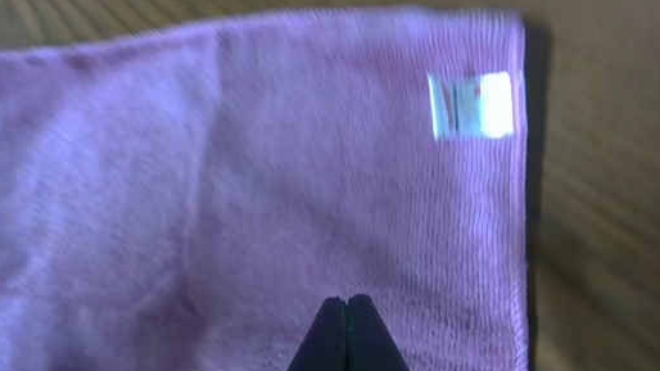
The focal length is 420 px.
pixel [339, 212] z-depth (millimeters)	176
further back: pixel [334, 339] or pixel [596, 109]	pixel [596, 109]
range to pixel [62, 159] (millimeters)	244
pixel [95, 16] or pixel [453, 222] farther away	pixel [95, 16]
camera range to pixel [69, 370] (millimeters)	217
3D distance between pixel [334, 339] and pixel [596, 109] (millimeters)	131
